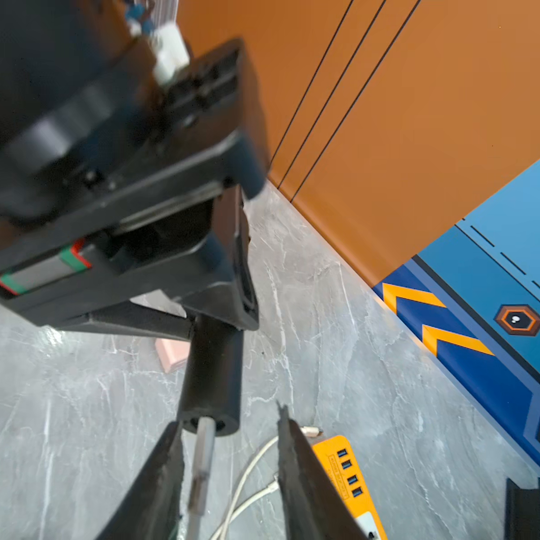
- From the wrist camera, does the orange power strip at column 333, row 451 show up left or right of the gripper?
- For the orange power strip at column 333, row 451, it's right.
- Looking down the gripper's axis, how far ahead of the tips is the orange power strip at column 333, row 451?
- Looks like 132 millimeters.
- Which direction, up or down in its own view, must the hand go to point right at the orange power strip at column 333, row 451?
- Go down.
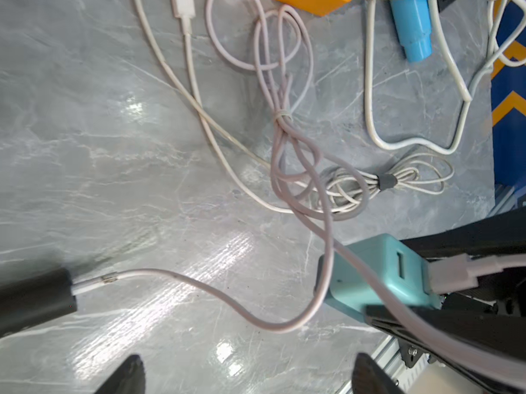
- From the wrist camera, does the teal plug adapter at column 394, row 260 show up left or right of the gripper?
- For the teal plug adapter at column 394, row 260, it's right.
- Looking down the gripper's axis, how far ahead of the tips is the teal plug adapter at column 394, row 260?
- Looks like 45 millimeters.
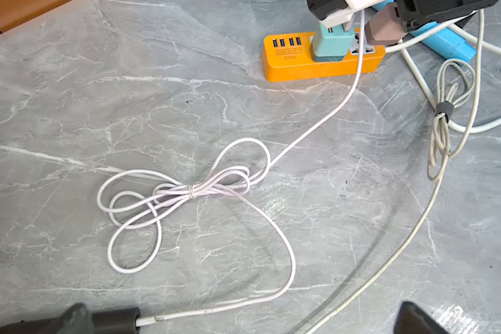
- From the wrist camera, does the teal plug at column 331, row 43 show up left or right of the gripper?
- For the teal plug at column 331, row 43, it's right.
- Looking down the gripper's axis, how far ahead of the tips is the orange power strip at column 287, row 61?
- Looks like 337 millimeters.
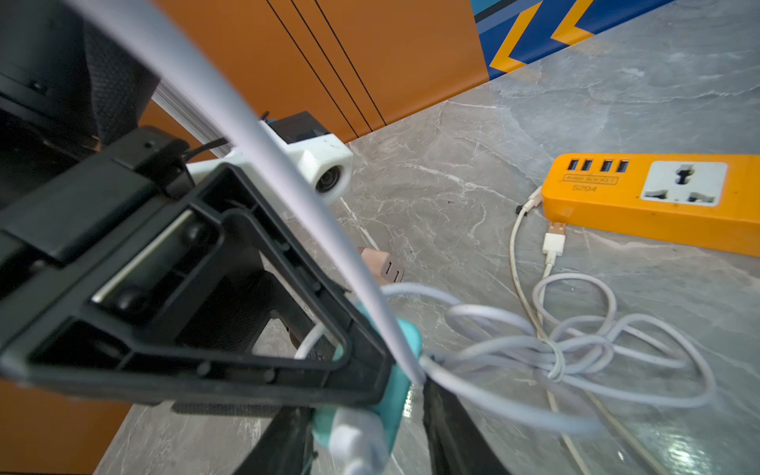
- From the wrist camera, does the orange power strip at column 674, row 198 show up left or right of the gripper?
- For the orange power strip at column 674, row 198, it's right.
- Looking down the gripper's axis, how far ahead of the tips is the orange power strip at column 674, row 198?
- Looks like 103 millimeters.
